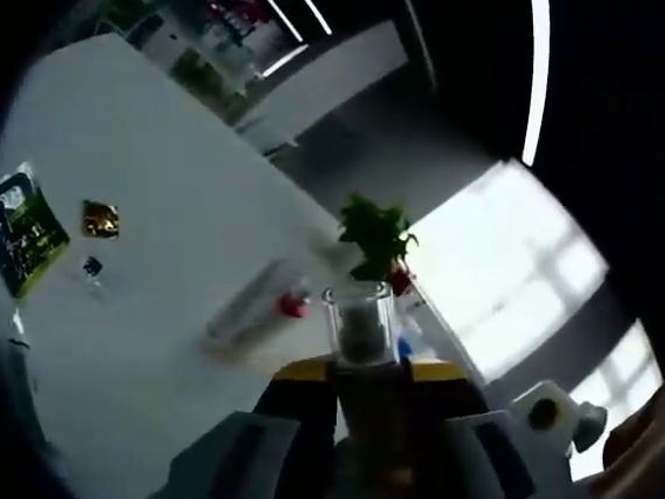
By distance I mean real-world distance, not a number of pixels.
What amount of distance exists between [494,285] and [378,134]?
7.451 ft

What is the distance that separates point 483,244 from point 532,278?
0.613 meters

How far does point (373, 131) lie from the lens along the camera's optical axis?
2.961 metres

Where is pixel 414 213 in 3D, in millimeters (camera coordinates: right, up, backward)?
(876, 387, -2541)

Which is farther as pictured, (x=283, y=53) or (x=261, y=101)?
(x=283, y=53)

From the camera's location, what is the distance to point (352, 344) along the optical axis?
0.322ft

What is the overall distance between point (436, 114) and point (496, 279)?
218.7 centimetres

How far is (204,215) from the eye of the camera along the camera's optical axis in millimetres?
475

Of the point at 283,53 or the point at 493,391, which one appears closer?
the point at 493,391

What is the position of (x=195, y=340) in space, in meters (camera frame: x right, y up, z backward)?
(-0.189, -0.121, -0.285)

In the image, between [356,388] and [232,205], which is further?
[232,205]

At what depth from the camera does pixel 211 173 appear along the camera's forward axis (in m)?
0.601

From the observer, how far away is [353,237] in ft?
3.291

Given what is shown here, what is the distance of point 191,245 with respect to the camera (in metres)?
0.393

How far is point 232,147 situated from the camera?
860mm

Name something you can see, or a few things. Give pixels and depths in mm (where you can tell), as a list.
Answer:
- worktop [172,197]: 409 mm
- plant [374,233]: 1029 mm
- green sachet [26,228]
- gold packet [100,218]
- tube [248,303]: 265 mm

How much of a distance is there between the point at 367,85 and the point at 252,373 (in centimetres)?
315.0

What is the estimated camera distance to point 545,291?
1.612 metres
